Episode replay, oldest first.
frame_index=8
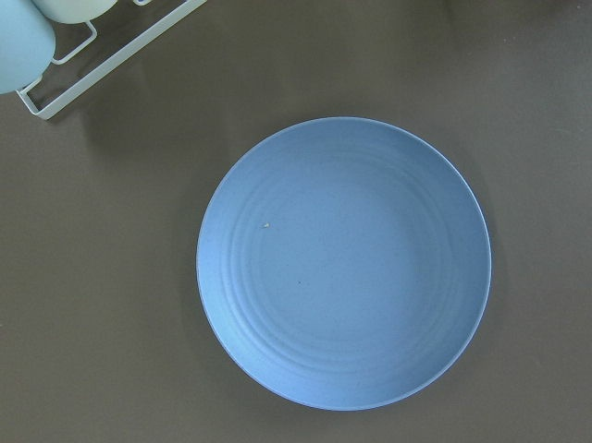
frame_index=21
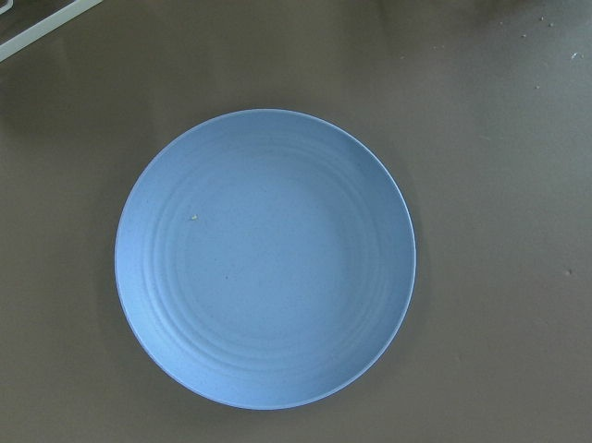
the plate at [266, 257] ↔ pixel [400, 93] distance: 18.3 cm.
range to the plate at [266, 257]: 34.8 cm.
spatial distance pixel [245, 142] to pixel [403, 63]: 15.6 cm.
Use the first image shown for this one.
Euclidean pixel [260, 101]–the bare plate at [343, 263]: 15.7 cm.
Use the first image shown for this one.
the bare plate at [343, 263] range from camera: 35.5 cm.
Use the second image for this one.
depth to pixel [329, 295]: 34.8 cm.
